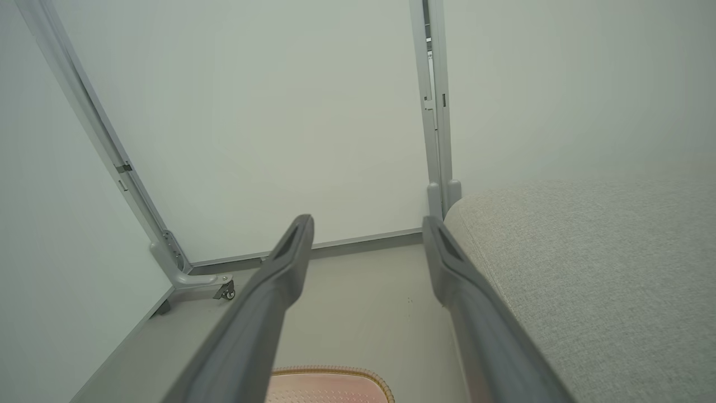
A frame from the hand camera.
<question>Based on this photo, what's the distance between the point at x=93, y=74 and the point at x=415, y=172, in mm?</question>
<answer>Approx. 1020 mm.</answer>
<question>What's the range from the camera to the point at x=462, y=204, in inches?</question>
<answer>Approx. 21.2 in.</answer>
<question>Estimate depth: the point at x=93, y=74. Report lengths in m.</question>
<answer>Approx. 0.781 m.</answer>
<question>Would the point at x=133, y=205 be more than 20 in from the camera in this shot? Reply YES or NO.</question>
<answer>YES.</answer>
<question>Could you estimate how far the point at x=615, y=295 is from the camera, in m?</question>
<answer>Approx. 0.258 m.</answer>
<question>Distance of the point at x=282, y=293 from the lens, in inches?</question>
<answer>Approx. 3.2 in.</answer>
